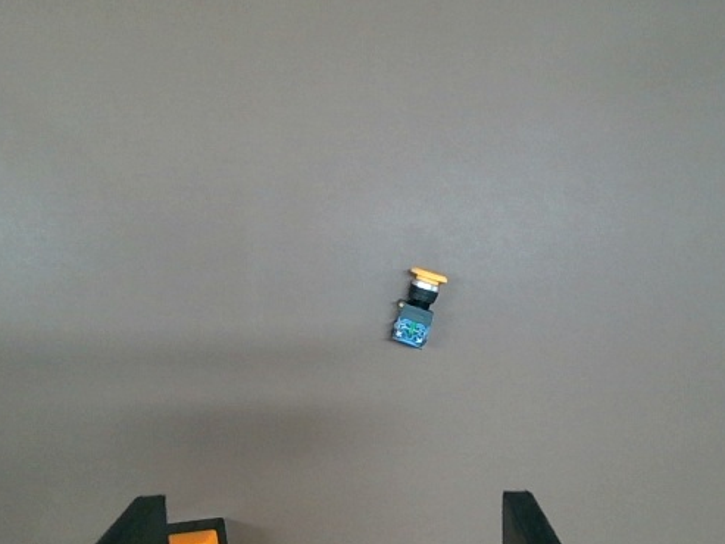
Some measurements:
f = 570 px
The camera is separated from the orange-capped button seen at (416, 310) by 22.5 in.
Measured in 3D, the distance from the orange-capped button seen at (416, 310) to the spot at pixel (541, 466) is 8.7 in.
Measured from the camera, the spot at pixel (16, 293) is 24.1 in away.
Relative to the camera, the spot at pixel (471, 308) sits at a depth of 23.6 in.
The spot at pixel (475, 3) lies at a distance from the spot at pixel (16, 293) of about 22.6 in.
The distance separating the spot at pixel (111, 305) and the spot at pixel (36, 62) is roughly 10.5 in.
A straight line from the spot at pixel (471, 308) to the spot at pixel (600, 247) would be 5.9 in long.
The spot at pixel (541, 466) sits 23.5 in from the camera.
